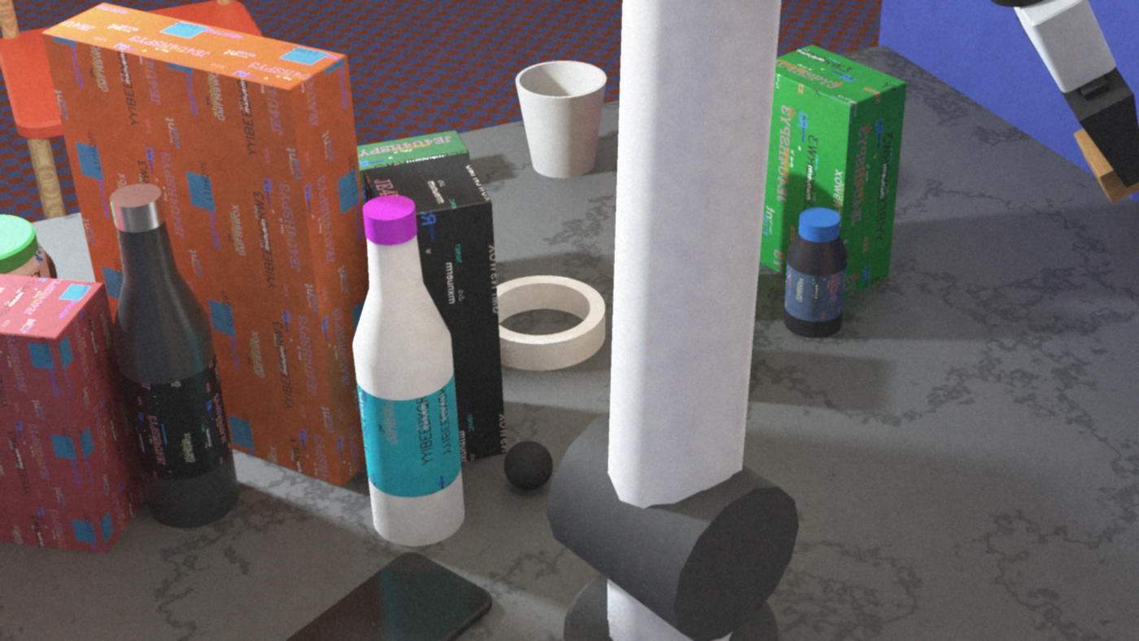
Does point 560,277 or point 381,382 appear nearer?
point 381,382

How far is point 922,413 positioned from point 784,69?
288 millimetres

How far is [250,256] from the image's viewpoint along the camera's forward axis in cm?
101.0

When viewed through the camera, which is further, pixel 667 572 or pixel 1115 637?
pixel 1115 637

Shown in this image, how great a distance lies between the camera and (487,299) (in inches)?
40.79

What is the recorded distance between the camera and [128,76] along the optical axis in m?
0.985

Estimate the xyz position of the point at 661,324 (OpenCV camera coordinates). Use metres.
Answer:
(0.044, 0.002, 0.768)

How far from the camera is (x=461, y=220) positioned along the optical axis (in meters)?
1.000

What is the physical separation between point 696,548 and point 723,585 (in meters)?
0.042

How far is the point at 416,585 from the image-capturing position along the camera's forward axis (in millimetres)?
982

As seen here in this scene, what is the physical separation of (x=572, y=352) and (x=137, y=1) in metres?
3.355

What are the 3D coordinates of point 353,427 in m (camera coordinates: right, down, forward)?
(-0.145, 0.072, 1.073)

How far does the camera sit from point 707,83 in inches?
27.64

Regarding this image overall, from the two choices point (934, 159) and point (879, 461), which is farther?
point (934, 159)

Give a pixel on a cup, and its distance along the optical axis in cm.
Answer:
(561,119), 141.3 cm

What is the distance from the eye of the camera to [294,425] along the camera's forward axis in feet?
3.512

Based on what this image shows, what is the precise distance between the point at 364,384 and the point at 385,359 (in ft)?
0.097

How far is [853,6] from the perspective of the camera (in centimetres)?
405.9
